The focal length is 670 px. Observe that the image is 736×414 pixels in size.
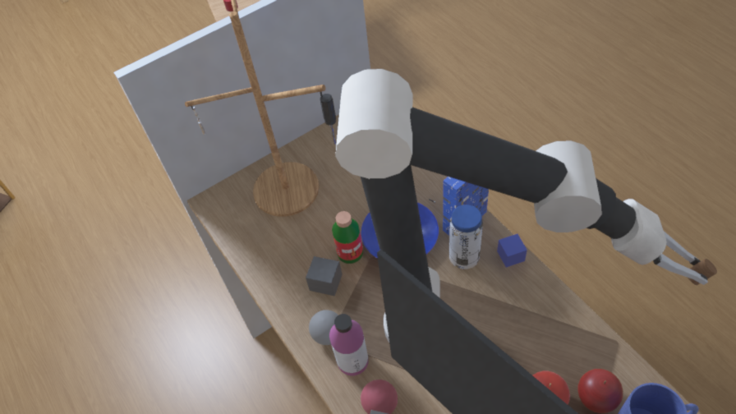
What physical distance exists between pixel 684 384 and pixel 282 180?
131.9 cm

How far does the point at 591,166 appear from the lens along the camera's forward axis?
3.244 feet

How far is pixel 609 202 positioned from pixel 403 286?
13.64 inches

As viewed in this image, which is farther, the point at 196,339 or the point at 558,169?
the point at 196,339

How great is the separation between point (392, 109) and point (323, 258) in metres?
0.612

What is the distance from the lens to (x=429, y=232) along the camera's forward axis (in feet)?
4.694

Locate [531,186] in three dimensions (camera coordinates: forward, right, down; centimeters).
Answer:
(93.7, 22.8, -2.8)

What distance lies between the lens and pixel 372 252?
1400 mm

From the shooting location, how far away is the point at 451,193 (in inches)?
51.59

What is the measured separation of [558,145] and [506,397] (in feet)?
1.232

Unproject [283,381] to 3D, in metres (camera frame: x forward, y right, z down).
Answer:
(2.051, -0.256, 0.532)

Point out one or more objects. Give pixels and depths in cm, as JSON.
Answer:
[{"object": "jar", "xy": [465, 236], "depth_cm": 128.2}, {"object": "block", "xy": [324, 276], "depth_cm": 134.0}, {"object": "screwdriver", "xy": [328, 112], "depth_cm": 126.6}, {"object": "bottle", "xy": [347, 238], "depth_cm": 134.2}]

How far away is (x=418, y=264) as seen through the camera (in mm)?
1071

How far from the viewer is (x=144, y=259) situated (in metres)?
2.359

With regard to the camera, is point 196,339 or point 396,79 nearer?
point 396,79

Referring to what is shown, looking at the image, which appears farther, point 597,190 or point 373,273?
point 373,273

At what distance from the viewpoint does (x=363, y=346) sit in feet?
3.964

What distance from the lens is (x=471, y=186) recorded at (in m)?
1.325
